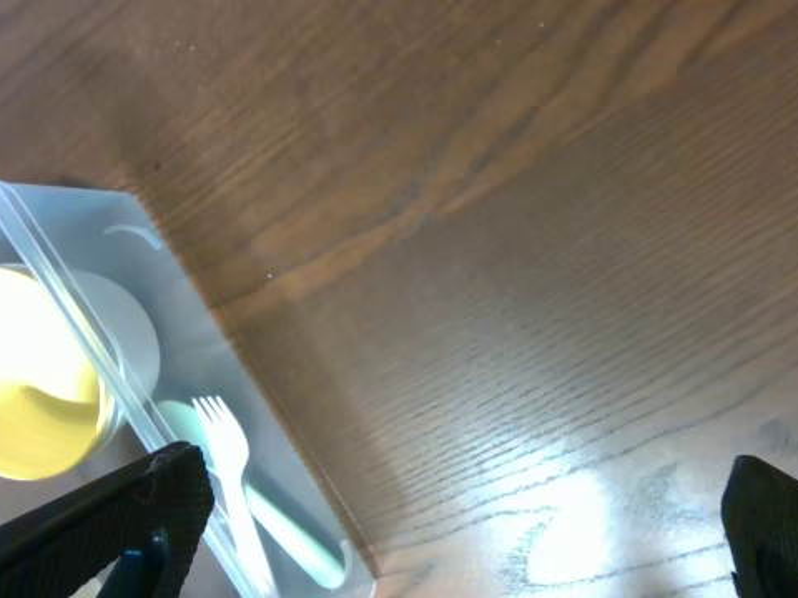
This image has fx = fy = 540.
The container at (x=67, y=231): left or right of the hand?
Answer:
Left for the container at (x=67, y=231).
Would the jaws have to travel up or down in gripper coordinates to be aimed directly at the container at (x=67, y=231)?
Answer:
It's down.
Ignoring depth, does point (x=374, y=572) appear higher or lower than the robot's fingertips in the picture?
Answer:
In the picture, point (x=374, y=572) appears lower than the robot's fingertips.
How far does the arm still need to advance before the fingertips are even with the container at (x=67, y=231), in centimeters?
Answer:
It's 22.3 cm.
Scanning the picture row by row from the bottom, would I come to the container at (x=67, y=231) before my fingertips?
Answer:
No.
